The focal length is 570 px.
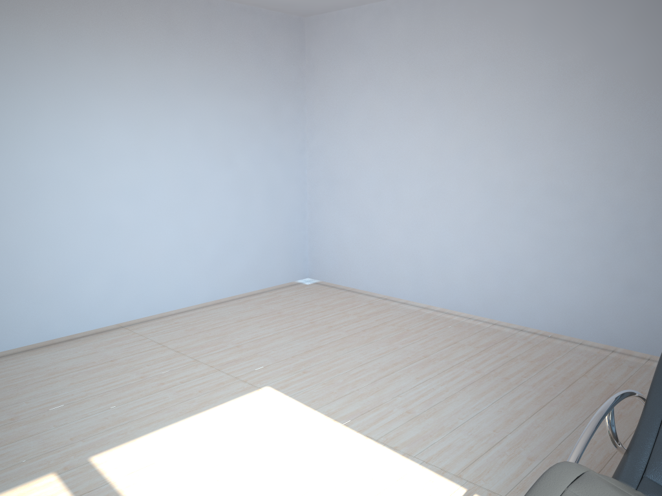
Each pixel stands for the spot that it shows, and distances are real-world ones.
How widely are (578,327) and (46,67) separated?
182 inches

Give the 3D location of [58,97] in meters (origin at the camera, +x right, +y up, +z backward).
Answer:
(-2.12, 1.17, -4.46)

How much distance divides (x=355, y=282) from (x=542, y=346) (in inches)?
86.9

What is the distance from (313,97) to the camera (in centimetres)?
627

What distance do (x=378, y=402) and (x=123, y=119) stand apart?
10.4 feet

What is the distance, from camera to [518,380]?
3.92 m

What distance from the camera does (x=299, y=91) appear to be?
247 inches

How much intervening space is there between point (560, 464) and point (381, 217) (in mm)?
4313

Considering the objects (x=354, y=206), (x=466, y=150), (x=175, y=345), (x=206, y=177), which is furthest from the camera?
(x=354, y=206)

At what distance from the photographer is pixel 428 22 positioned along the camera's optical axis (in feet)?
17.0

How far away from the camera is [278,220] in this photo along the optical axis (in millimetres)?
6275

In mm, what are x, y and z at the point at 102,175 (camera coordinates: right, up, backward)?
(-1908, 607, -4786)

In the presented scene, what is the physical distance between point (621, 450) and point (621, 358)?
7.53 ft

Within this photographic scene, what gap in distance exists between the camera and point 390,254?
5.83m

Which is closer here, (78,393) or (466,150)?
(78,393)

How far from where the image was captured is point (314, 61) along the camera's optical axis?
6.20 meters

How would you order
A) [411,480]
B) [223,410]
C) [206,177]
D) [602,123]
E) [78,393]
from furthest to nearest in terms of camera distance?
[206,177]
[602,123]
[78,393]
[223,410]
[411,480]

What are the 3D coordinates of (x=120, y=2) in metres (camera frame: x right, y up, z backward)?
(-1.73, 2.02, -4.72)

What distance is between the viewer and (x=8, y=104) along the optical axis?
421 centimetres

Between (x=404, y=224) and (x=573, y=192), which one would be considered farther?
(x=404, y=224)

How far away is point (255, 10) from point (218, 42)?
0.59m

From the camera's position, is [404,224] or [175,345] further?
[404,224]

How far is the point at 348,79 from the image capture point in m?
5.91
